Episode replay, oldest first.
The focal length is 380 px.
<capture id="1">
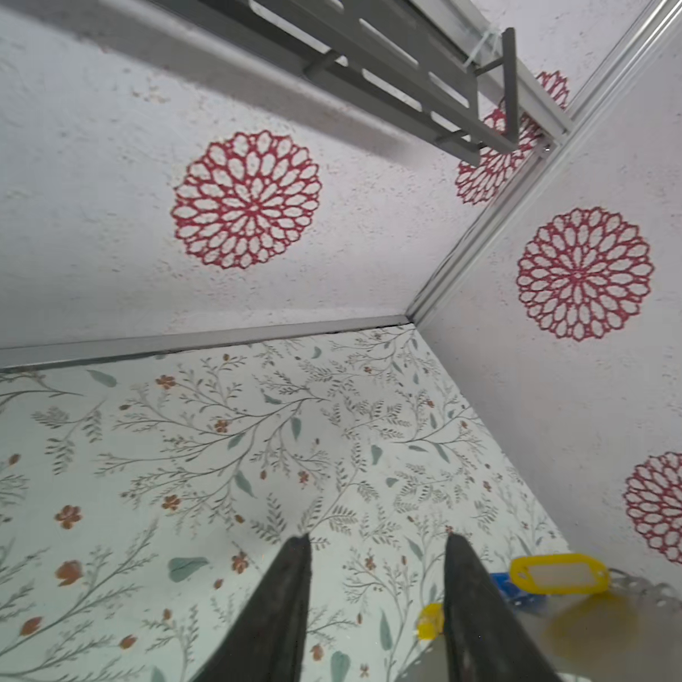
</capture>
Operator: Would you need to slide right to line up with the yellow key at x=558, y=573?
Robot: Yes
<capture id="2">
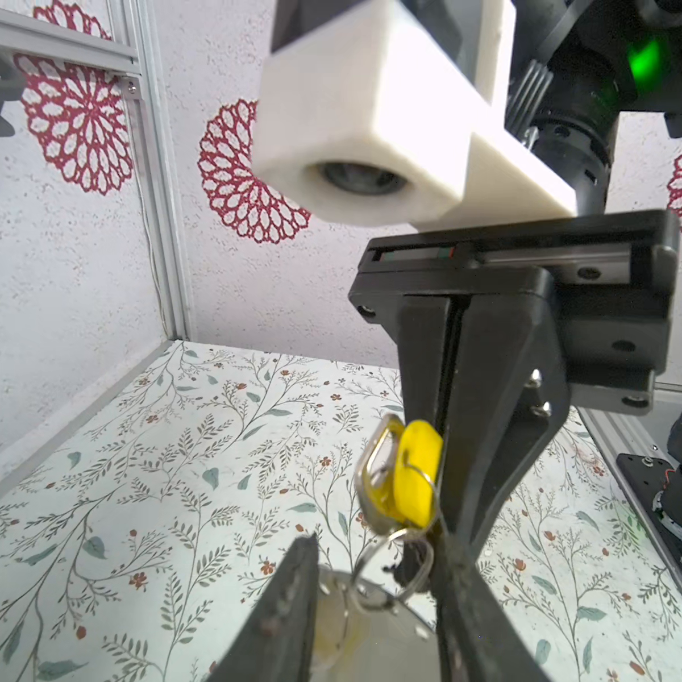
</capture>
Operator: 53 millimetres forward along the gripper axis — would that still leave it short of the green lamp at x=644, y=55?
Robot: Yes
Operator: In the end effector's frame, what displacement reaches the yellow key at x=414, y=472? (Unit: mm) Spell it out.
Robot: Right: ten millimetres, then up: eighteen millimetres, then forward: eight millimetres
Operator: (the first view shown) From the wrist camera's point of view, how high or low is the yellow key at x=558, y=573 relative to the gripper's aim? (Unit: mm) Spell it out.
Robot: Down: one hundred three millimetres
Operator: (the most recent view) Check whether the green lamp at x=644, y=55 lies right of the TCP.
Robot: Yes
